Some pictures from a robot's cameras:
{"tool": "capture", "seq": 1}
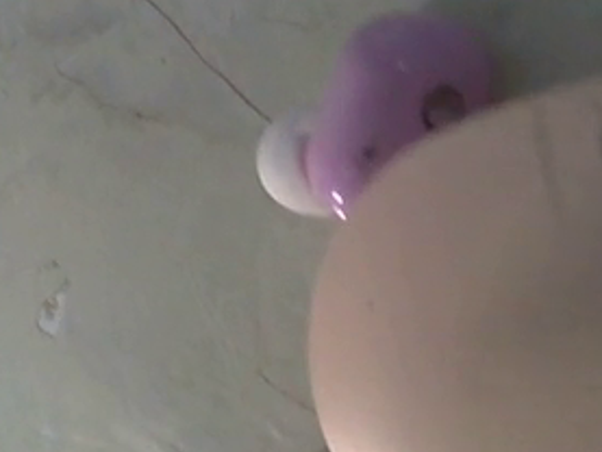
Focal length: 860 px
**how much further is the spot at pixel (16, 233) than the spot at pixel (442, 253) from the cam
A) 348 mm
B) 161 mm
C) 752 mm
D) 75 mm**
D

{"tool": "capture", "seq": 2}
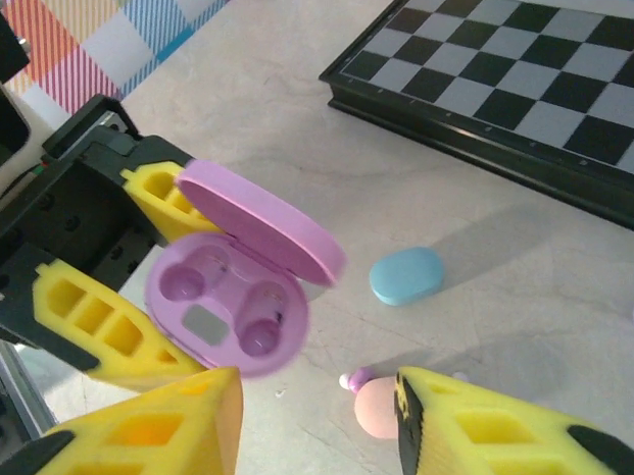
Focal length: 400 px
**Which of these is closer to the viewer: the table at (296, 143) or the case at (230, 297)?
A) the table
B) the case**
B

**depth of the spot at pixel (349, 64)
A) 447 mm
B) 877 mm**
A

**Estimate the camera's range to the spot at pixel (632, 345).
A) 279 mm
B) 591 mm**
A

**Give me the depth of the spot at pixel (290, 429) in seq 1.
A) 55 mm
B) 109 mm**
B

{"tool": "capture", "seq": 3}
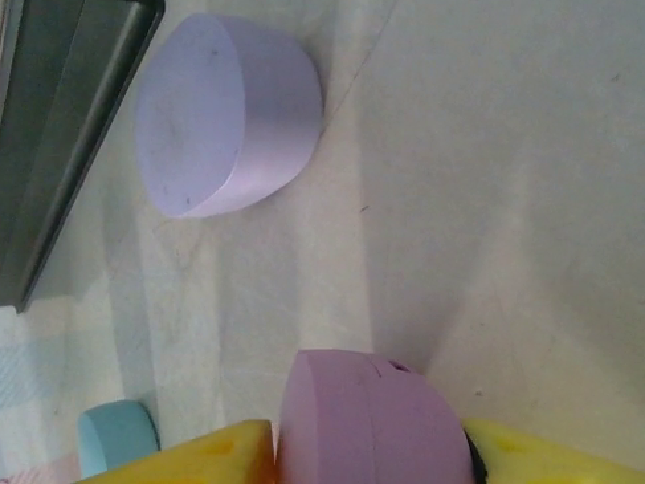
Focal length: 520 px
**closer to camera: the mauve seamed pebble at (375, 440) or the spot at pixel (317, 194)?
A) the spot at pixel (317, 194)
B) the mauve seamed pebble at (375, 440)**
B

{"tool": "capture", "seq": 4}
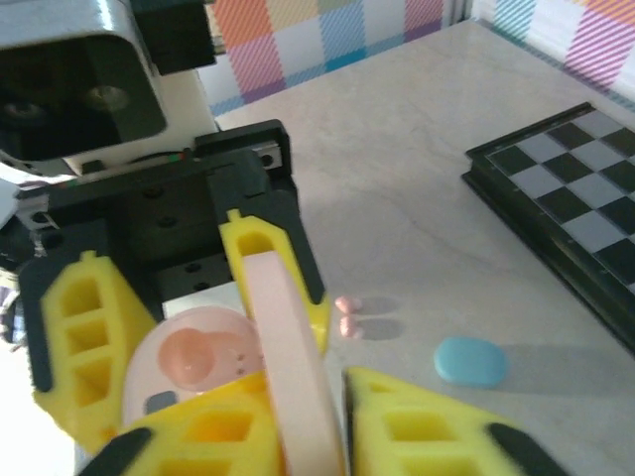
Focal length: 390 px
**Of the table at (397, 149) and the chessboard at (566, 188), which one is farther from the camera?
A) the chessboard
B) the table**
B

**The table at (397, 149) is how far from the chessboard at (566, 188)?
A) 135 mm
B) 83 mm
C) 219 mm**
C

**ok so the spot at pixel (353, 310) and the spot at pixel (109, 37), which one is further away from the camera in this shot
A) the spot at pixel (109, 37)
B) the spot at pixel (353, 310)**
B

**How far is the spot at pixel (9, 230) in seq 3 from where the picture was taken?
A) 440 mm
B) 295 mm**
B

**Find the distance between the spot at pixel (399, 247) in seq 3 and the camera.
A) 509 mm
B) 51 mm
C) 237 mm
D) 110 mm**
D

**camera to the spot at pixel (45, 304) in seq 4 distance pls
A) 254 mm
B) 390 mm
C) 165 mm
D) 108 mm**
D

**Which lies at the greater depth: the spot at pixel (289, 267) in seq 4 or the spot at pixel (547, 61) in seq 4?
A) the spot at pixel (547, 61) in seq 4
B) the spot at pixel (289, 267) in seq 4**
A

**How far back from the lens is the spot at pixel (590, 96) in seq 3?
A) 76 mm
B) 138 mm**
A

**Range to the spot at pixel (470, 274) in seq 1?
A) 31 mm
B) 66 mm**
B

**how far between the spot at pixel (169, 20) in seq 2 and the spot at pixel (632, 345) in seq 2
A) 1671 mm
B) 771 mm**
B

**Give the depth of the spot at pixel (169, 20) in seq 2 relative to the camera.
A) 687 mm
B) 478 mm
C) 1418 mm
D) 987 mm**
A

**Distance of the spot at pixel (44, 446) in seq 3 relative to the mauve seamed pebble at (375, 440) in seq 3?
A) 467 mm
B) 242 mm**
A

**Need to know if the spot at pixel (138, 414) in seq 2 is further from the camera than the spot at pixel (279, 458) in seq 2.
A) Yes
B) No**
B

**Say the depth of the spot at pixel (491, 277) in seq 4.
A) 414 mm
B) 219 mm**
A

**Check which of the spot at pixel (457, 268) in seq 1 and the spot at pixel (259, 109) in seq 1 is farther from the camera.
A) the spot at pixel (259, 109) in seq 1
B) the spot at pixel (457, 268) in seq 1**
A

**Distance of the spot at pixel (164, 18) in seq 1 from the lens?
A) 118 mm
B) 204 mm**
A

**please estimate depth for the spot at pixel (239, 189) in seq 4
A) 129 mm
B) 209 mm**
A

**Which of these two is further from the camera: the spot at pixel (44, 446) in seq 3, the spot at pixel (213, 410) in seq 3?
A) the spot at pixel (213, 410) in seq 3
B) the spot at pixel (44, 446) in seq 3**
B

